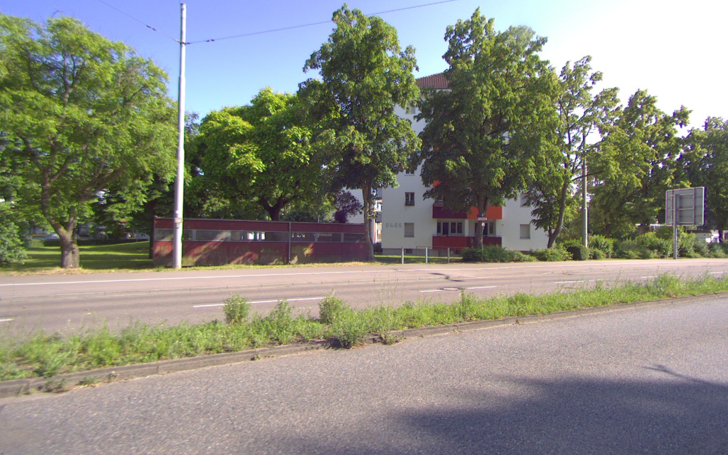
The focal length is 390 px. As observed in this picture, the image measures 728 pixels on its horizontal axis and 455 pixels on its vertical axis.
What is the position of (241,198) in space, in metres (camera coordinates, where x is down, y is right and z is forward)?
(-2.42, -10.53, 34.05)

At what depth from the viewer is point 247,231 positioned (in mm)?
20120

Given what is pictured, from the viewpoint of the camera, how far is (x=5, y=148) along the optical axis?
75.6 feet

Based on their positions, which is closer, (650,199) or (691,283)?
(691,283)

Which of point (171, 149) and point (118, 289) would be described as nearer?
point (118, 289)

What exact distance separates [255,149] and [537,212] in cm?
2376

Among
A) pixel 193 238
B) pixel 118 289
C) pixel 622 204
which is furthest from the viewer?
pixel 622 204

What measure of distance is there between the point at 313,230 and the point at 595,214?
152 ft

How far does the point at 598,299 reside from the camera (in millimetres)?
8144

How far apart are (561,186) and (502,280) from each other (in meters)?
16.6

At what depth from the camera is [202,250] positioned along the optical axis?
19098mm

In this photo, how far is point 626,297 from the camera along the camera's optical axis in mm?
8590

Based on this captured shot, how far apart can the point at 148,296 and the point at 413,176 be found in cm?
2817

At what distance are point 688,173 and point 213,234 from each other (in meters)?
47.1

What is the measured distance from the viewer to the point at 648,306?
8.07 meters

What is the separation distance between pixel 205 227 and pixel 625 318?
17480 mm

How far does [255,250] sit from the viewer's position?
66.7ft

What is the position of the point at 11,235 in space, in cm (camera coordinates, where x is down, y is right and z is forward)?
(27, -1187, 1349)

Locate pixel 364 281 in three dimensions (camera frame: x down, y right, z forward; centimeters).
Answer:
(167, 3, 1257)

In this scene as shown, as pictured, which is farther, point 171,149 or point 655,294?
point 171,149

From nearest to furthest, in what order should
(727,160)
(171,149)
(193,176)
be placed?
(171,149), (193,176), (727,160)

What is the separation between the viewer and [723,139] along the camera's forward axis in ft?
134

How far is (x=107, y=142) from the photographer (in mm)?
13485
